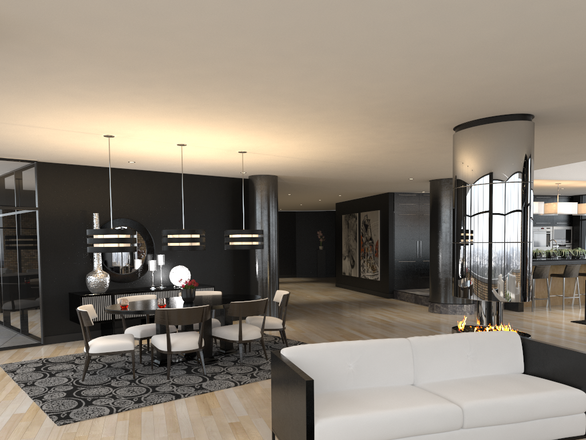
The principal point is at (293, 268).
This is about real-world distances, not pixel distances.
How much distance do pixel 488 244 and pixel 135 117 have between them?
371 centimetres

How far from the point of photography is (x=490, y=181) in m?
5.06

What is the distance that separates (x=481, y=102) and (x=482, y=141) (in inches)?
25.9

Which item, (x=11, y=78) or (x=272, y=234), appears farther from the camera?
(x=272, y=234)

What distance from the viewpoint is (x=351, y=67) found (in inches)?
140

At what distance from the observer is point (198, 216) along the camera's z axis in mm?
9161

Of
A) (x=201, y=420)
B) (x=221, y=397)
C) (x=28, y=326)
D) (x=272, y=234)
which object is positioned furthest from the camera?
(x=272, y=234)

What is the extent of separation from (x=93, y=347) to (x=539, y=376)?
4.39 meters

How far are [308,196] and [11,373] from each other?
936cm

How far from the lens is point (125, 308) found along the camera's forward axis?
5.81m

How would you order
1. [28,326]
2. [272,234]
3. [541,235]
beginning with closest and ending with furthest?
[28,326] < [272,234] < [541,235]

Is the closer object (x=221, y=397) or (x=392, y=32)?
(x=392, y=32)

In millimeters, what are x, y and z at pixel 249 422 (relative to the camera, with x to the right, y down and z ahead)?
(-370, 1299, 4264)

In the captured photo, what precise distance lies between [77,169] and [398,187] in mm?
7042

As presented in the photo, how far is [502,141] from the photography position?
4970mm

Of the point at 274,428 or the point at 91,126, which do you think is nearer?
the point at 274,428

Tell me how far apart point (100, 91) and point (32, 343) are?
4.86 m

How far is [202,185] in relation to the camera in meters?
9.19

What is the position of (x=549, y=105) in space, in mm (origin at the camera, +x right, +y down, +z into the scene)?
(2348, -1490, 4631)

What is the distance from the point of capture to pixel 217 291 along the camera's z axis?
7.35 meters

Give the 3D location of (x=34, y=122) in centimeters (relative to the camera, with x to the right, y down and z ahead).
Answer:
(-260, -146, 508)

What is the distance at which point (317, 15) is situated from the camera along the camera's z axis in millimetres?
2718

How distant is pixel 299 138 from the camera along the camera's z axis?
19.7ft
